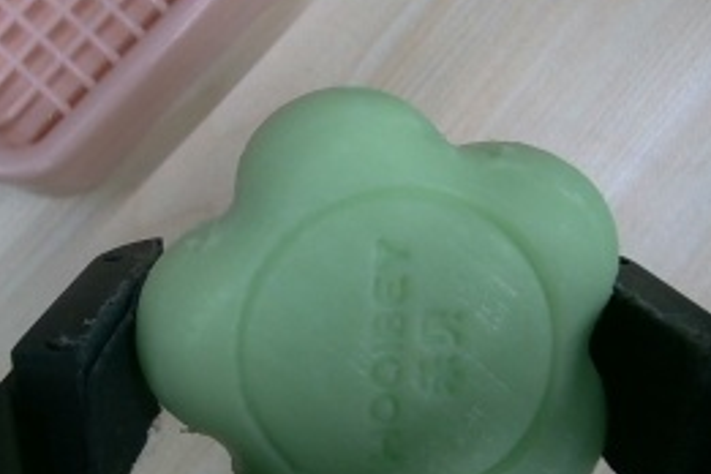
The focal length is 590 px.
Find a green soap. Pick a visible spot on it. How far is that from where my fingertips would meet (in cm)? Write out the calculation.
Where the fingertips would meet: pixel (355, 282), depth ≈ 11.4 cm
Green soap: pixel (371, 311), depth ≈ 7.2 cm
Forward = object depth - fingertip depth = 7.2 - 11.4 = -4.2 cm
Right of the fingertips ≈ -0.2 cm
Down from the fingertips ≈ 0.1 cm
Distance = √(forward² + right² + down²) = √((-4.2)² + (-0.2)² + 0.1²) = 4.2 cm
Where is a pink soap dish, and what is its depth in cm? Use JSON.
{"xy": [34, 25], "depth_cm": 16.4}
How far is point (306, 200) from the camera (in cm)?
7.0
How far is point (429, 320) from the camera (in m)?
0.072
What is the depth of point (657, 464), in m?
0.073
